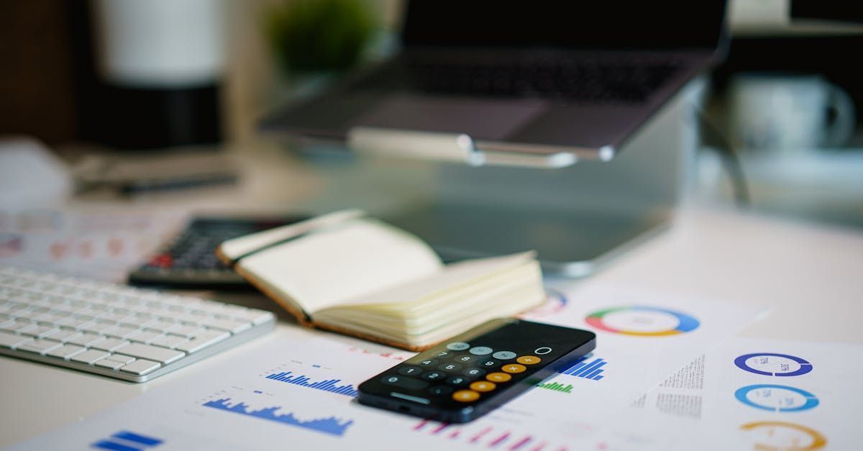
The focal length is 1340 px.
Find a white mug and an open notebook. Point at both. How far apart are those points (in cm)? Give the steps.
White mug: pixel (788, 113), depth ≈ 123.1 cm
Open notebook: pixel (380, 280), depth ≈ 88.4 cm
Gap in the image plane ≈ 38.7 cm
Depth gap = 123.1 - 88.4 = 34.7 cm
Distance = sqrt(gap in the image plane^2 + depth gap^2) = sqrt(38.7^2 + 34.7^2) = 52.0 cm
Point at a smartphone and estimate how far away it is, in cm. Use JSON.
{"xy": [477, 370], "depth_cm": 74.7}
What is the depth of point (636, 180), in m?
1.087
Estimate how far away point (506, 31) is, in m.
1.168
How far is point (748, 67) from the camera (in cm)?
133.2
